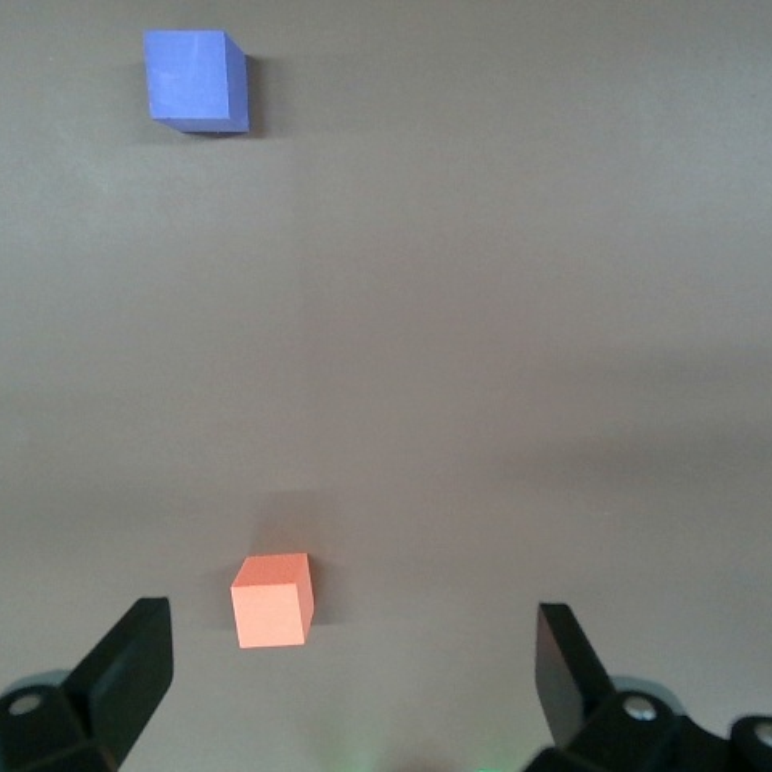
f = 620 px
From the camera's view, is my hand to the left of the blue block near <195, 65>? Reply YES or NO.

NO

Should the robot move its gripper left or right to get away from the orange block near <274, 602>?

right

In which vertical direction within the image would the gripper move toward the blue block near <195, 65>?

up

In the image, does the blue block near <195, 65> appear up or down from the orange block near <274, 602>?

up

Does forward motion of 700 millimeters put the gripper's fingertips on the far side of the point level with the blue block near <195, 65>? Reply YES or NO.

YES

